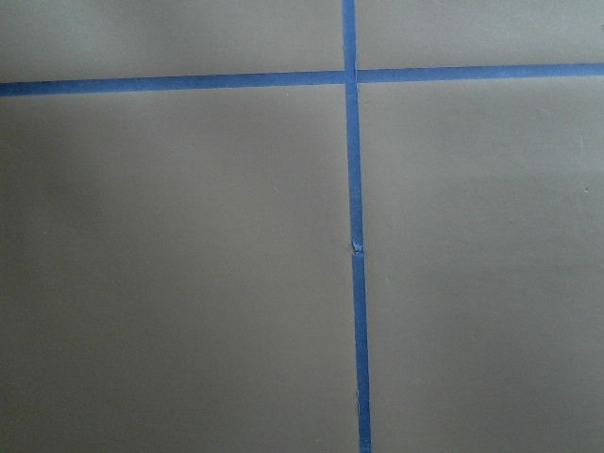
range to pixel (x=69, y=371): 348 mm
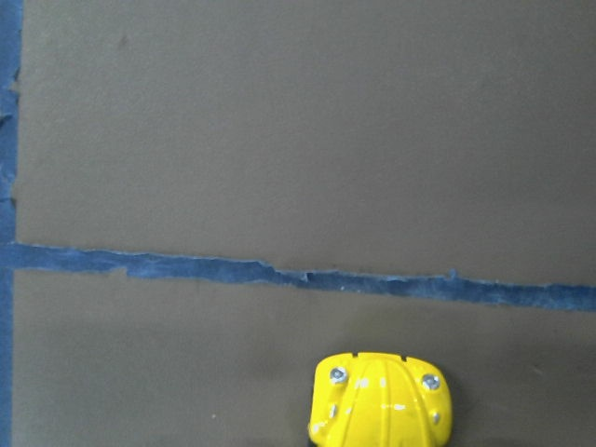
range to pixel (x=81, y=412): 167 mm
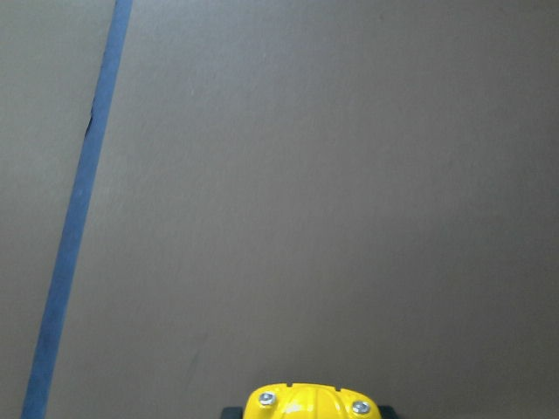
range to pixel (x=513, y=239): 173 mm
